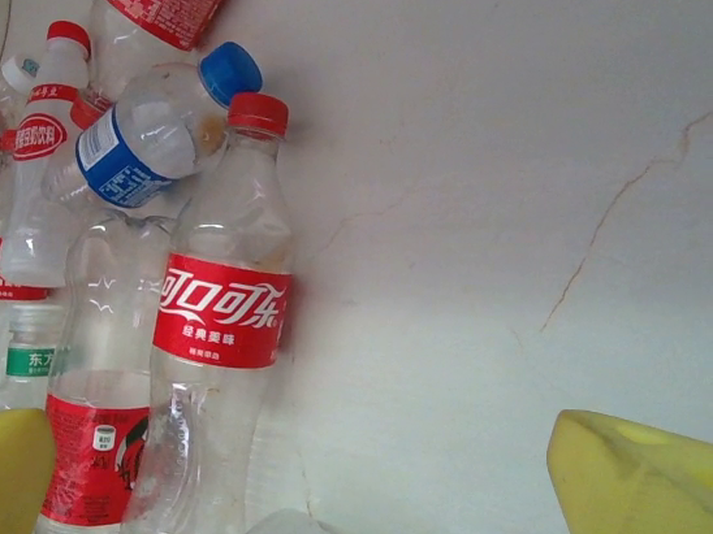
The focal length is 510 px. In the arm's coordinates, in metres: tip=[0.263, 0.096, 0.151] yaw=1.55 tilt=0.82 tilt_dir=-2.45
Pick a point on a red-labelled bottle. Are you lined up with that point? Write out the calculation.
Red-labelled bottle: pixel (221, 331)
Spot straight below the gripper: (499, 370)
Gap right in the picture ≈ -0.105 m
Gap up in the picture ≈ 0.015 m
Picture right, in the arm's axes = (cos(yaw), sin(yaw)) = (cos(1.55), sin(1.55)) = (0.021, 1.000)
Picture up, in the arm's axes = (-sin(yaw), cos(yaw)) = (-1.000, 0.021)
Move = gap right × picture right + gap up × picture up = -0.105 × (0.021, 1.000) + 0.015 × (-1.000, 0.021) = (-0.017, -0.105) m
New position = tip + move = (0.263, 0.096) + (-0.017, -0.105) = (0.246, -0.009) m
Distance to move = √((-0.017)² + (-0.105)²) = 0.106 m
Lined up (within 0.02 m)? 0.106 ≥ 0.02, so no
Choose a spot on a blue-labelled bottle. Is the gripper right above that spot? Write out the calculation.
Blue-labelled bottle: pixel (146, 137)
Spot straight below the gripper: (499, 370)
Gap right in the picture ≈ -0.164 m
Gap up in the picture ≈ 0.117 m
Picture right, in the arm's axes = (cos(yaw), sin(yaw)) = (cos(1.55), sin(1.55)) = (0.021, 1.000)
Picture up, in the arm's axes = (-sin(yaw), cos(yaw)) = (-1.000, 0.021)
Move = gap right × picture right + gap up × picture up = -0.164 × (0.021, 1.000) + 0.117 × (-1.000, 0.021) = (-0.120, -0.162) m
New position = tip + move = (0.263, 0.096) + (-0.120, -0.162) = (0.143, -0.066) m
Distance to move = √((-0.120)² + (-0.162)²) = 0.202 m
Lined up (within 0.02 m)? 0.202 ≥ 0.02, so no
